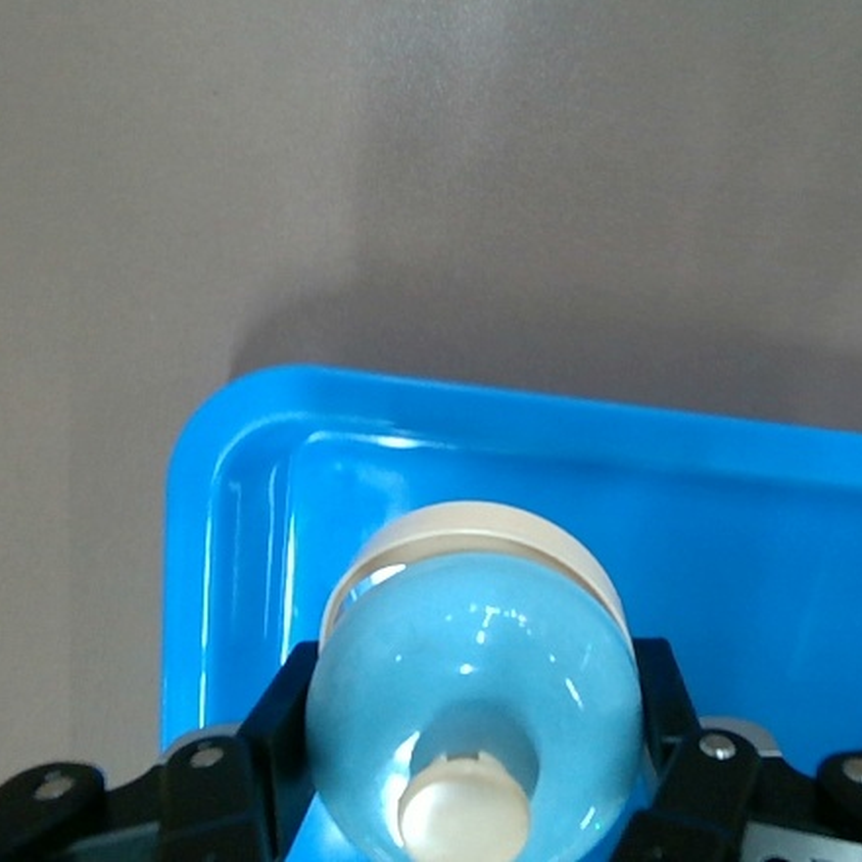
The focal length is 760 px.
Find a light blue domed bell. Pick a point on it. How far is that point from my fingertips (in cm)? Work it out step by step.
Where the fingertips would meet: at (481, 671), depth: about 16.4 cm
Light blue domed bell: at (475, 694), depth: about 11.3 cm
Forward = object depth - fingertip depth = 11.3 - 16.4 = -5.1 cm
Right of the fingertips: about 0.2 cm
Down from the fingertips: about -1.5 cm
Straight-line distance = sqrt(forward^2 + right^2 + down^2) = sqrt((-5.1)^2 + 0.2^2 + (-1.5)^2) = 5.3 cm
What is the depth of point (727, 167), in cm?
20.8
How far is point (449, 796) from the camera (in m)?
0.104
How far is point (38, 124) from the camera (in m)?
0.201
